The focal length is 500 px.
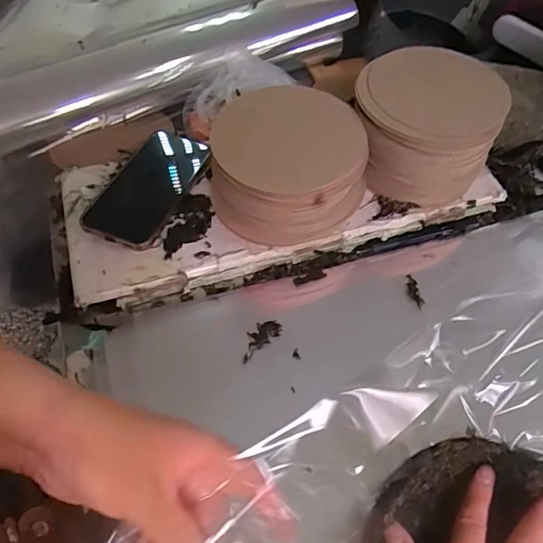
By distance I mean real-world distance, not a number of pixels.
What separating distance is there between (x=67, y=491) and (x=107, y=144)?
55.0 cm

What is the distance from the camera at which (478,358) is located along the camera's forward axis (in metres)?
0.333

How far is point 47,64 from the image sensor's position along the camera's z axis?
65.6cm

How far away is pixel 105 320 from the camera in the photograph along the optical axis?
1.588 feet

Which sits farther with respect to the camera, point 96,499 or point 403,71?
point 403,71

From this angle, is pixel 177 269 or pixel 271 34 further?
pixel 271 34

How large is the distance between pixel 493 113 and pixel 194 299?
33.6cm

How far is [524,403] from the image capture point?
1.132 feet

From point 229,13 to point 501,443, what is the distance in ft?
2.170

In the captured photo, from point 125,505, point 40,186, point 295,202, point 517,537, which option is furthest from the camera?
point 40,186

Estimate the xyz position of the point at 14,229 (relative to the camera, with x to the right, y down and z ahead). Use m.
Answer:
(-0.351, -0.057, 0.682)

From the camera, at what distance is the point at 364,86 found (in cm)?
48.0

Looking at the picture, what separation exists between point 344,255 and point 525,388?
216 mm

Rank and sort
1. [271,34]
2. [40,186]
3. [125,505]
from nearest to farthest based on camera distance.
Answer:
[125,505]
[40,186]
[271,34]

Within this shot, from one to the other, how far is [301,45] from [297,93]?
320 millimetres

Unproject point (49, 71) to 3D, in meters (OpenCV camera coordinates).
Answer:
(-0.292, -0.264, 0.656)

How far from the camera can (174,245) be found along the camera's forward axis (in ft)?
1.609

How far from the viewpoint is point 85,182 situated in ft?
1.754

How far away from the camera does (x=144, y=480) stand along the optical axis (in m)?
0.238

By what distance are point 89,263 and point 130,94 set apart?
30.3cm

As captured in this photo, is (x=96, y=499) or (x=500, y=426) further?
(x=500, y=426)

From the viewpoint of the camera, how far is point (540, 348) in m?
0.350

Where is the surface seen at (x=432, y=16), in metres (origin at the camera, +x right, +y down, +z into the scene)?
(0.268, -0.425, 0.831)
